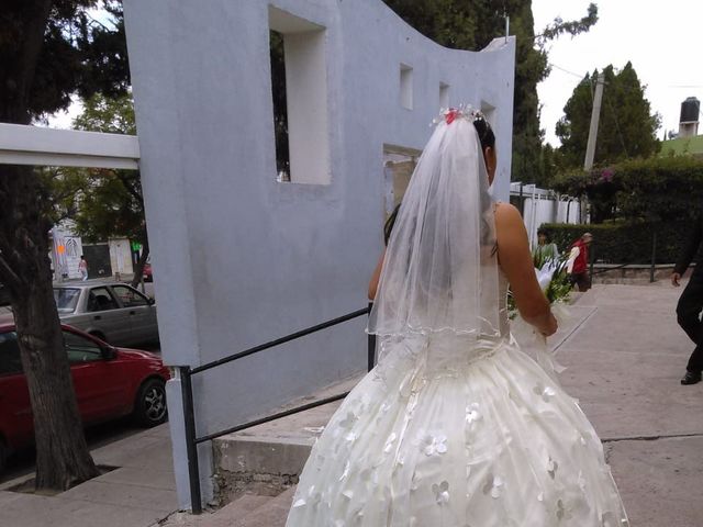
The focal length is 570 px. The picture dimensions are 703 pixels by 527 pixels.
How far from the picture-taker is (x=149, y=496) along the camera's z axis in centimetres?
476

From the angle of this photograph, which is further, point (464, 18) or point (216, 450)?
point (464, 18)

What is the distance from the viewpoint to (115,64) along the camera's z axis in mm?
6961

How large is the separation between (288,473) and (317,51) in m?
3.50

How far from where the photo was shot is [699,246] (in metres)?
4.57

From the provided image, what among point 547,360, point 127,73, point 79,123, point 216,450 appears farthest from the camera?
point 79,123

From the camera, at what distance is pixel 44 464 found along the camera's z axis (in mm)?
5133

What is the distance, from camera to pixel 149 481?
5141 millimetres

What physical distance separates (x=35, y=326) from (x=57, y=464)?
126 centimetres

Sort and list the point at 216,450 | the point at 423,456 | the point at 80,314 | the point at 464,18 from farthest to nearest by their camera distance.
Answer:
1. the point at 464,18
2. the point at 80,314
3. the point at 216,450
4. the point at 423,456

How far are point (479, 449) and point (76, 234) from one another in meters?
24.2

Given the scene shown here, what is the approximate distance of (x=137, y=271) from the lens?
15.7 m

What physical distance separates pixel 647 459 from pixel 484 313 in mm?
2215

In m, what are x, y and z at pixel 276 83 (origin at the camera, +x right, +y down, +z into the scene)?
(-1.45, -3.46, 11.05)

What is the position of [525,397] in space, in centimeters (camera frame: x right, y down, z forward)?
(51, 39, 168)

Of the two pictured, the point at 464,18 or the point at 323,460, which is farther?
the point at 464,18

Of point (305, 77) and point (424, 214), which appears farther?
point (305, 77)

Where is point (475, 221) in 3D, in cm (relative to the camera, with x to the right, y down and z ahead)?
(36, -12, 168)

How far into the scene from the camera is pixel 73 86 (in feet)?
21.7

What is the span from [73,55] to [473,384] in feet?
21.1

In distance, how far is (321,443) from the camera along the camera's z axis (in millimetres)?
1832

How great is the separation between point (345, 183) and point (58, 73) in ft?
11.9

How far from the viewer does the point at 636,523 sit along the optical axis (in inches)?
104
